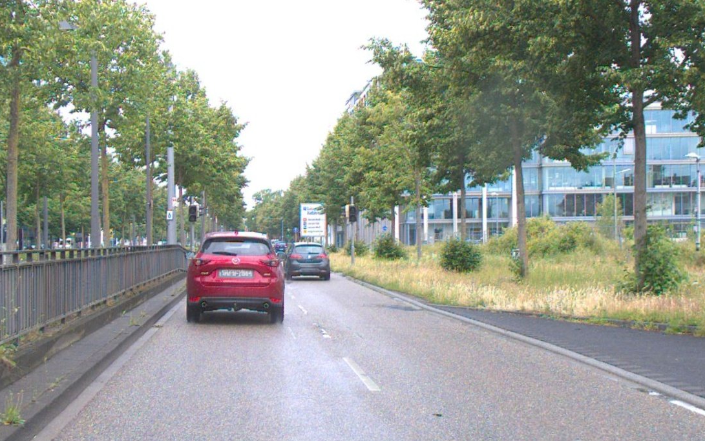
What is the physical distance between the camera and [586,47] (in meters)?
22.6

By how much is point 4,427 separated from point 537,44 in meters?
16.3

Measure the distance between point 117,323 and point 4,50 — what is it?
6.69 m

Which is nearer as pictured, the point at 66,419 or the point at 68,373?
the point at 66,419

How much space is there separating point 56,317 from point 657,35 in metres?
16.0

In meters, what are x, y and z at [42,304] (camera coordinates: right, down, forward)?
(-3.60, 0.93, 11.92)

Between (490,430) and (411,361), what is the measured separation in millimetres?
4933

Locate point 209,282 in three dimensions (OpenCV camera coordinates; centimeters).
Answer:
(-254, 104, 1829)

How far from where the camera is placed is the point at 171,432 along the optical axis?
832cm

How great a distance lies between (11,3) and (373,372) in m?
5.81

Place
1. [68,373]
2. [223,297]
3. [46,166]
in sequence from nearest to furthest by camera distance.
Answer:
1. [68,373]
2. [223,297]
3. [46,166]

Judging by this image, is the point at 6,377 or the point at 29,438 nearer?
the point at 29,438

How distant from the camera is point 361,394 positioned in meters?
10.5

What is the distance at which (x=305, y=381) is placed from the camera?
37.8ft

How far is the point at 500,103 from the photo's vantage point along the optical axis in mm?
33703

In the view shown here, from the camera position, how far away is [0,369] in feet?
29.9

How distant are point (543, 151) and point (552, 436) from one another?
24308mm

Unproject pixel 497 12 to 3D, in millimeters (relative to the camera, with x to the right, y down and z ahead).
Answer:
(3386, -4651, 24886)

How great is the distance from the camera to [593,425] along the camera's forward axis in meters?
9.00

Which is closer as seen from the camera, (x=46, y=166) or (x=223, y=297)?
(x=223, y=297)

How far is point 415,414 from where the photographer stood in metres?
9.28

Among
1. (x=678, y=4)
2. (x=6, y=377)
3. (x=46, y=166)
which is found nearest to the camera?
(x=6, y=377)

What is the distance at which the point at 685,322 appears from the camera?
16659 mm
